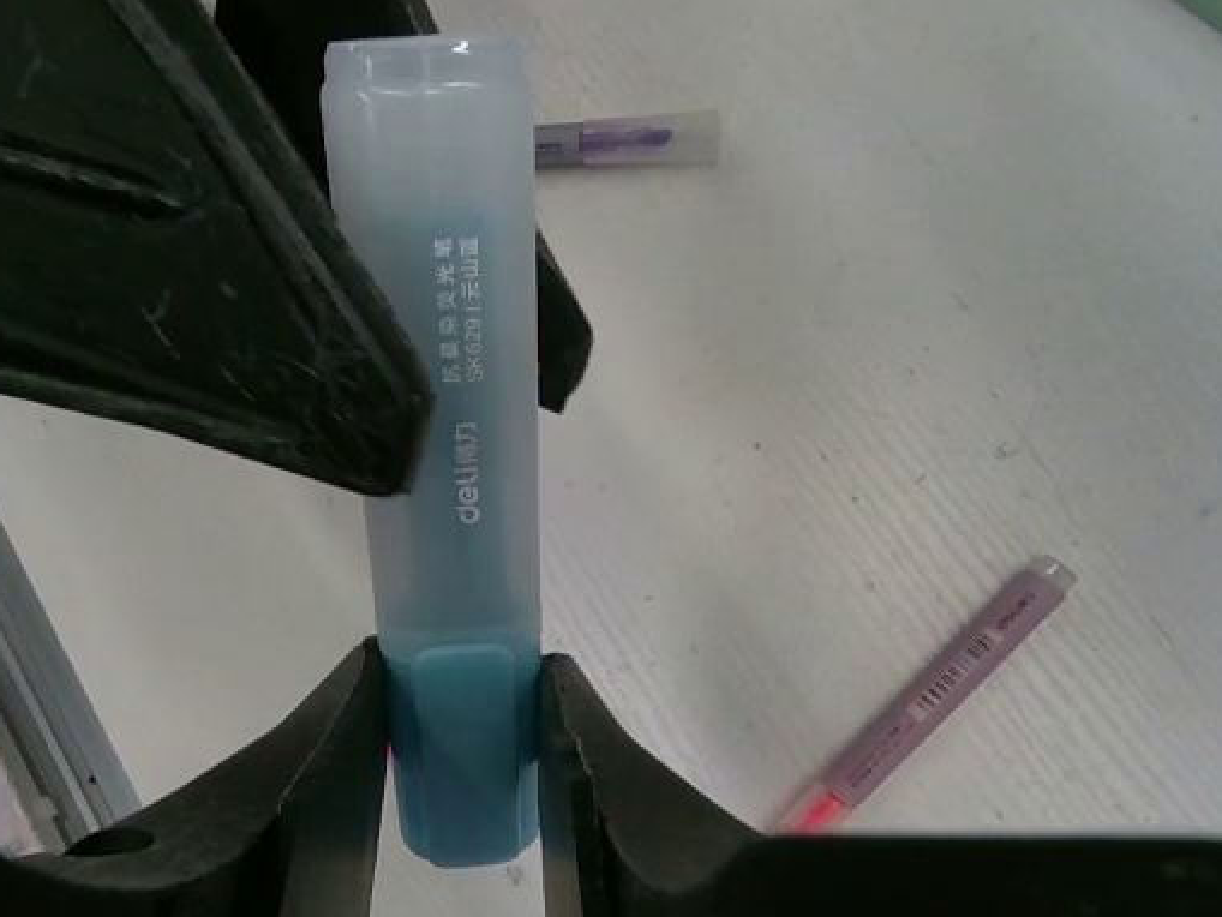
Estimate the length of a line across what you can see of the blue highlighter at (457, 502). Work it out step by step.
Physical size: about 11.0 cm
Edges: (421, 38), (485, 862)
Apparent size = sqrt((485 - 421)^2 + (862 - 38)^2) = 826 px
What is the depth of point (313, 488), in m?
0.303
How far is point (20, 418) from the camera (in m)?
0.341
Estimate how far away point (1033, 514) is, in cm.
23.9
